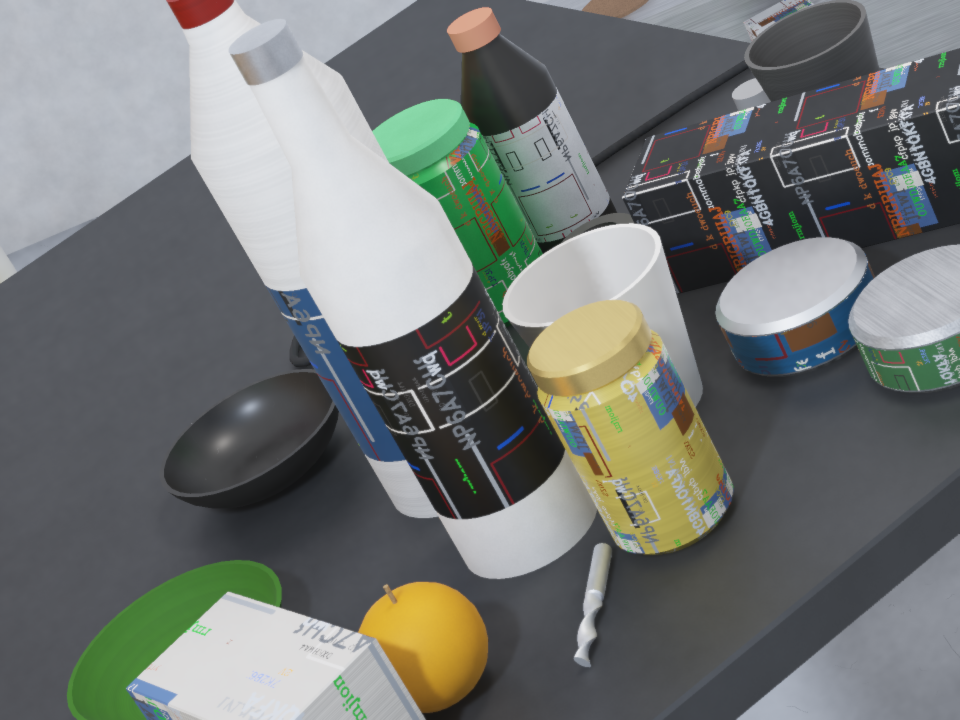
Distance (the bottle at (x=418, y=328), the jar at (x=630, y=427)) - 111 mm
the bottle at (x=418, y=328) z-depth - 1061 mm
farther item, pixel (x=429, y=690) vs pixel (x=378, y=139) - pixel (x=378, y=139)
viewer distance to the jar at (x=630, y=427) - 1045 mm
